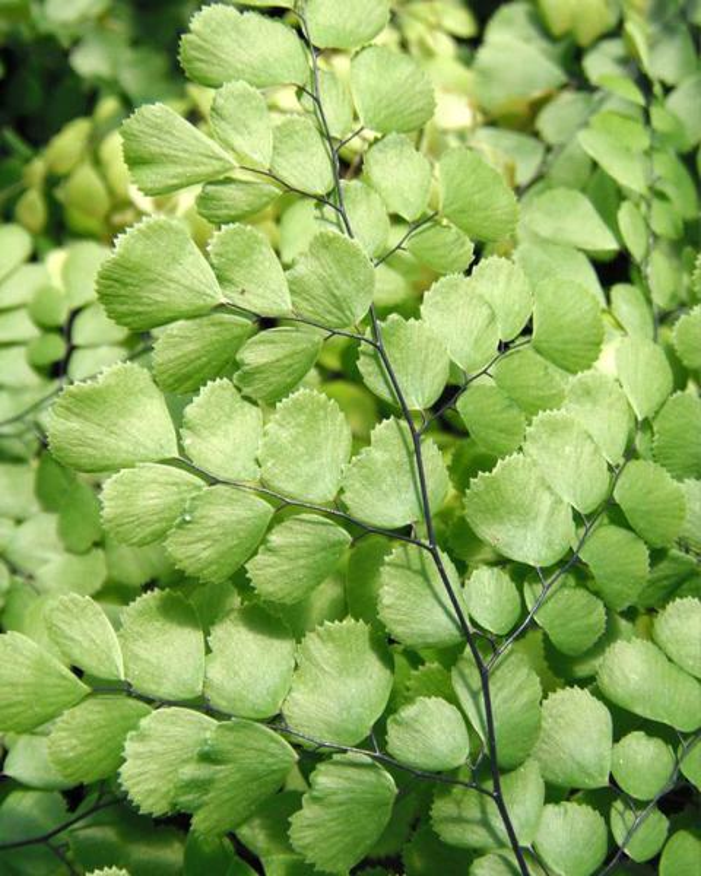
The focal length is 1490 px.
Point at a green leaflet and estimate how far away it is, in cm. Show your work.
Location: (111, 422)
Opposite edges: (48, 434), (168, 413)
Size in the image = sqrt((168 - 48)**2 + (434 - 413)**2) = 122 px
Physical size ~ 1.5 cm
Distance from the camera = focal length * physical size / size in the image = 1490 * 1.5 / 122 = 18.3 cm
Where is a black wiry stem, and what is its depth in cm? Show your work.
Location: (421, 485)
Opposite edges: (298, 12), (526, 870)
Size in the image = sqrt((526 - 298)**2 + (870 - 12)**2) = 888 px
Physical size ~ 10.8 cm
Distance from the camera = focal length * physical size / size in the image = 1490 * 10.8 / 888 = 18.1 cm
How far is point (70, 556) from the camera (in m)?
0.234
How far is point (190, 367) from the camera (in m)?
0.189
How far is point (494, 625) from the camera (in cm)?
18.6
